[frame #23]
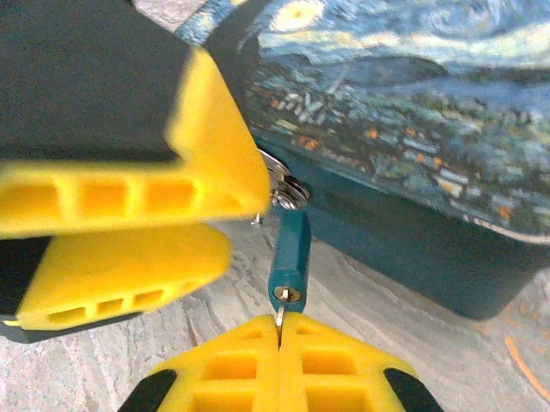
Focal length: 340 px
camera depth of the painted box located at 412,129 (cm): 9.0
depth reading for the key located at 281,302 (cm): 9.5
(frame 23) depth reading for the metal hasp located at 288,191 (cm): 11.8
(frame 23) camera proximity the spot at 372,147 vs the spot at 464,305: spot at 372,147
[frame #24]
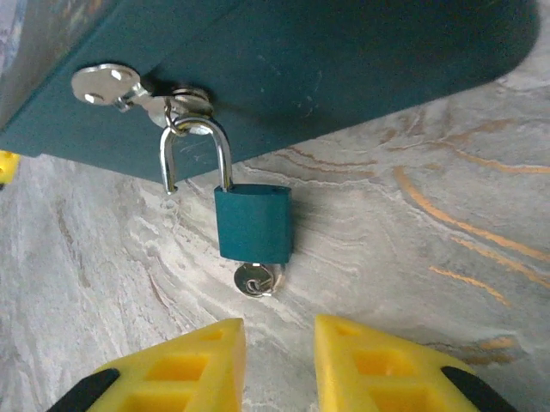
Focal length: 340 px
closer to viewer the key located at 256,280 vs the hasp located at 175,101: hasp
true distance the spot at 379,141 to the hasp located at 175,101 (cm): 6.0
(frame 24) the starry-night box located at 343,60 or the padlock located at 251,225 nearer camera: starry-night box
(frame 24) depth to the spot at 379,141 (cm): 10.2
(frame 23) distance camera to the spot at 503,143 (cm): 8.0
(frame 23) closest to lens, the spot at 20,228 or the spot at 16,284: spot at 20,228
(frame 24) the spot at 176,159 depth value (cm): 14.0
